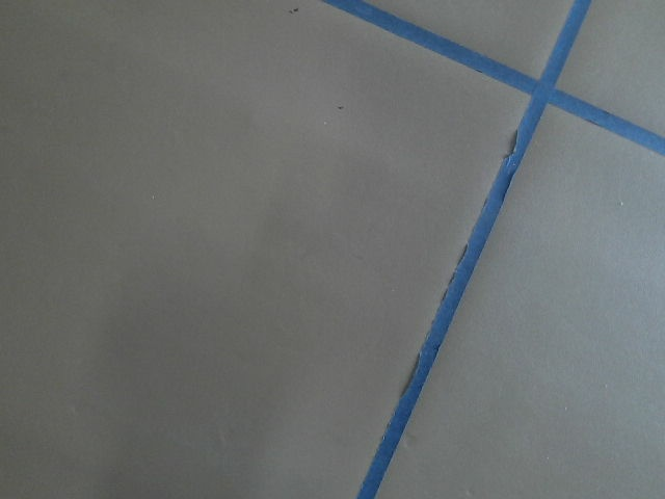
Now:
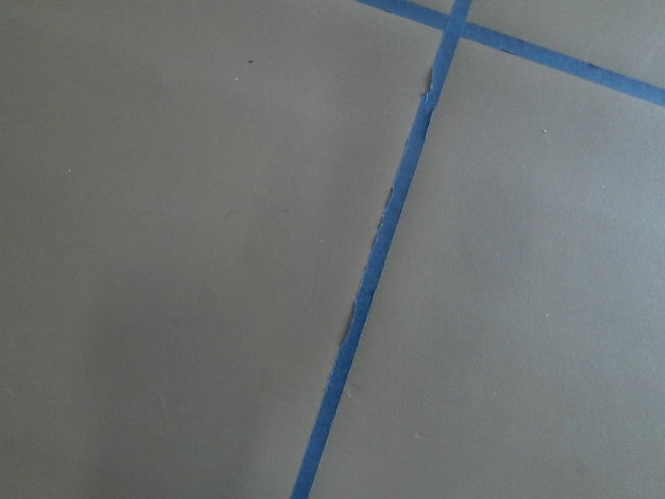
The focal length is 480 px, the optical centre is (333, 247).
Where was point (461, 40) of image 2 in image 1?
[548, 106]
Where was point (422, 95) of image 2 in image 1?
[505, 156]
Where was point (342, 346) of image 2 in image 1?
[402, 397]
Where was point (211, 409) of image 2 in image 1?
[267, 446]
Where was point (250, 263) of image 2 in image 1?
[320, 306]
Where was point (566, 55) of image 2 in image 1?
[649, 131]
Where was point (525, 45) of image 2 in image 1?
[610, 117]
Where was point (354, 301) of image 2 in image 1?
[419, 354]
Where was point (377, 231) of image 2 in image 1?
[448, 286]
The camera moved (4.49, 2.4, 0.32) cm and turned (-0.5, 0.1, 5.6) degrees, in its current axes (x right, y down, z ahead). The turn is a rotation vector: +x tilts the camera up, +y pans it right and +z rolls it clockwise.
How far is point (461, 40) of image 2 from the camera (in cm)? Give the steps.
In image 1: (548, 106)
Lens distortion: small
With the camera's turn undone = (548, 106) rotated by (0.5, -0.1, -5.6) degrees = (533, 81)
Disparity in x = 533 - 461 = 72 px
Pixels from centre = 533 - 333 = 200 px
Depth = (focal length * move right - pixels from centre * move ahead) / disparity = (480 * 4.49 - 200 * 0.32) / 72 = (2155.2 - 64) / 72 = 2091.2 / 72 = 29.0 cm
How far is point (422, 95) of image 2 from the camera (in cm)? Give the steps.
In image 1: (505, 156)
Lens distortion: small
With the camera's turn undone = (505, 156) rotated by (0.5, -0.1, -5.6) degrees = (494, 135)
Disparity in x = 494 - 422 = 72 px
Pixels from centre = 494 - 333 = 161 px
Depth = (focal length * move right - pixels from centre * move ahead) / disparity = (480 * 4.49 - 161 * 0.32) / 72 = (2155.2 - 51.52) / 72 = 2103.68 / 72 = 29.2 cm
